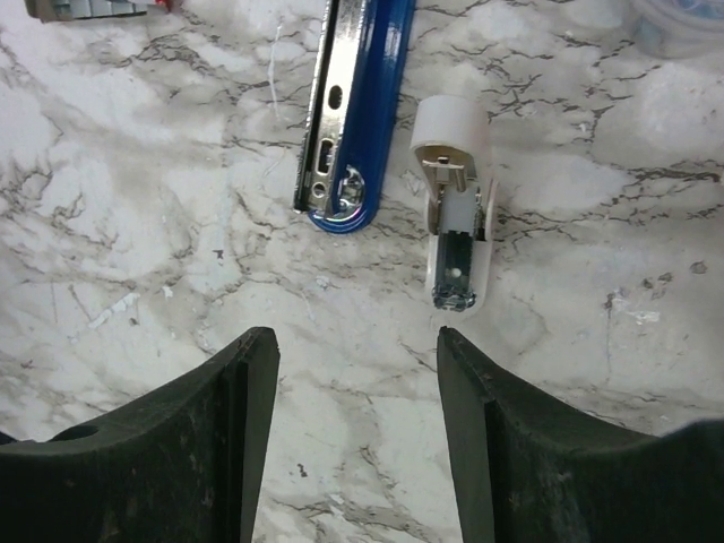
### Let me know the depth of the spot at pixel (26, 198). [mm] A rough figure will do.
307 mm.

### Let me know the depth of the spot at pixel (553, 222). [mm] A rough figure will do.
205 mm.

### Let me know the depth of the spot at pixel (701, 344). [mm] A rough figure will do.
198 mm.

